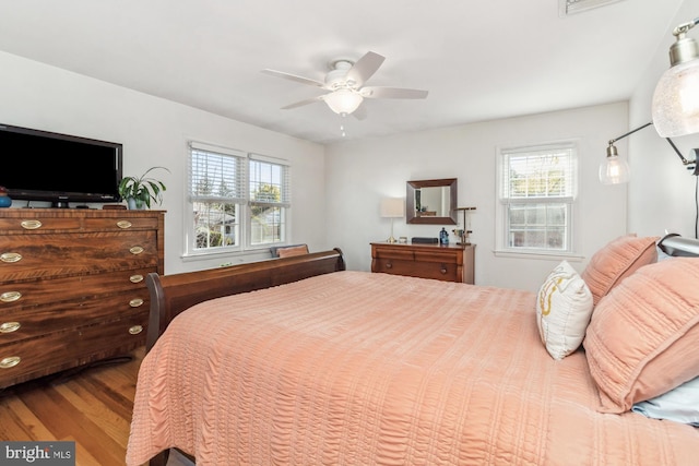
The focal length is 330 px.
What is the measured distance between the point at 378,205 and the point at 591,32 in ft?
10.6

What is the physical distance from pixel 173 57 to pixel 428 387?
2.89 m

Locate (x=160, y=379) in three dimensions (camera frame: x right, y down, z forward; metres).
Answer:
(-0.91, 0.70, 1.58)

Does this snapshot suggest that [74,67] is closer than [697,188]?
No

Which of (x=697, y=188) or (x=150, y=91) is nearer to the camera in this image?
(x=697, y=188)

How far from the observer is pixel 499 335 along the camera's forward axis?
1.44 m

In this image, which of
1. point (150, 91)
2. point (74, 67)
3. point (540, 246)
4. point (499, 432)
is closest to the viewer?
point (499, 432)

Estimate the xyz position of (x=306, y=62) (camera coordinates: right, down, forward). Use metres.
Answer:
(-0.34, -1.34, 2.59)

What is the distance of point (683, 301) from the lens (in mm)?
849

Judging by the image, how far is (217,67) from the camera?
271cm

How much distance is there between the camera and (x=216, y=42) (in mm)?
2326

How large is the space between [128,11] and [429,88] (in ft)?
7.83

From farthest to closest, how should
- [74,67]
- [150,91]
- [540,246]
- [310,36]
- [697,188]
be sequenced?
1. [540,246]
2. [150,91]
3. [74,67]
4. [310,36]
5. [697,188]

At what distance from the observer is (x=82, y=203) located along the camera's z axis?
2.86 meters

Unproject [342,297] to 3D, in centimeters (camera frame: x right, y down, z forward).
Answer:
(-5, 42, 215)

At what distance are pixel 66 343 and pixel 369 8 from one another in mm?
3112

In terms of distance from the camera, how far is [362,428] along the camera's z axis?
3.42 ft

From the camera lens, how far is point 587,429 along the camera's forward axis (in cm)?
82

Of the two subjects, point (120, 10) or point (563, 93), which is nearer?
point (120, 10)

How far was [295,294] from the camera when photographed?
7.09 feet

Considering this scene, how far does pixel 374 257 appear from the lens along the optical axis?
4539mm

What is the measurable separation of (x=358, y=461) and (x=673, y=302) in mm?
998

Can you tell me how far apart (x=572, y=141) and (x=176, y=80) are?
4.18 m
